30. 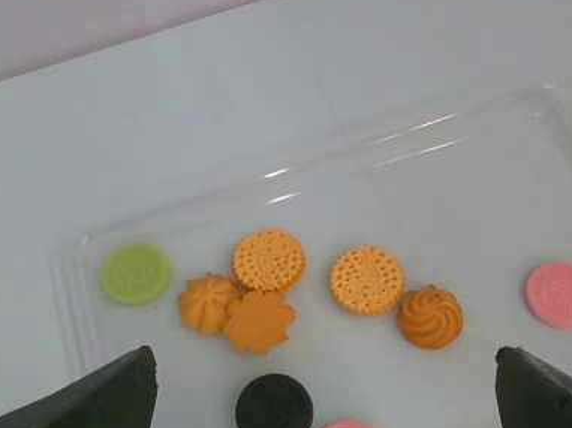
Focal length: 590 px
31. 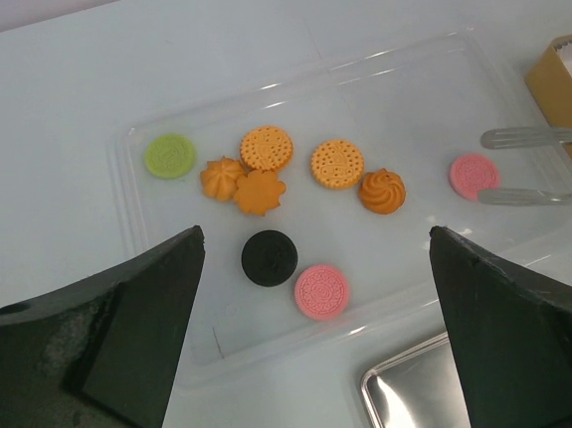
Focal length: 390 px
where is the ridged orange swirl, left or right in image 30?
right

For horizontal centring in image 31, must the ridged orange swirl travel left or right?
left

